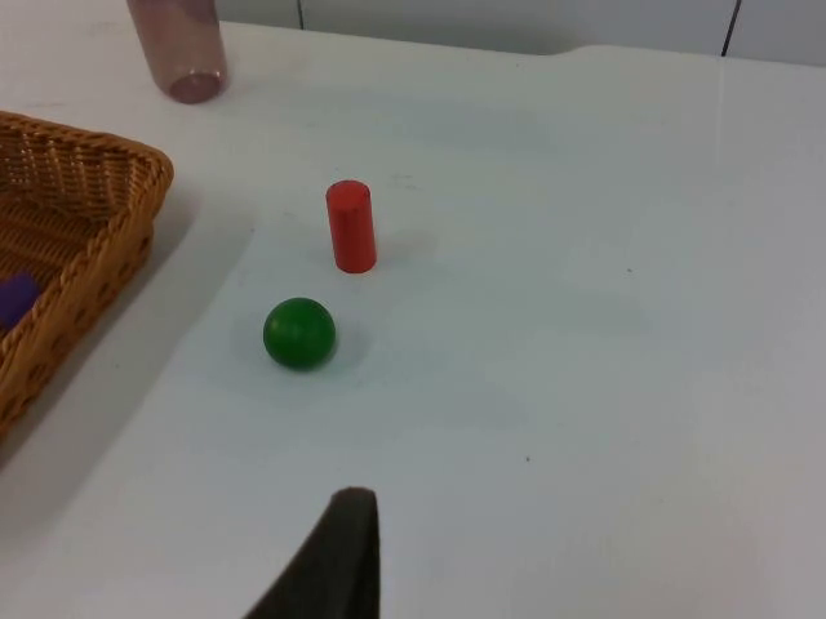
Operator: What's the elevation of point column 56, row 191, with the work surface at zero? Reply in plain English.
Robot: Point column 56, row 191 is 2.2 centimetres above the work surface.
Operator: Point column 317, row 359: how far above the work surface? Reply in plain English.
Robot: Measured up from the work surface, point column 317, row 359 is at 1.6 centimetres.
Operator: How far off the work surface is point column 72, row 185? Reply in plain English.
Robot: Point column 72, row 185 is 2.9 centimetres above the work surface.
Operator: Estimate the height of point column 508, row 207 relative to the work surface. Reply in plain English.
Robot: Measured up from the work surface, point column 508, row 207 is at 0.0 centimetres.
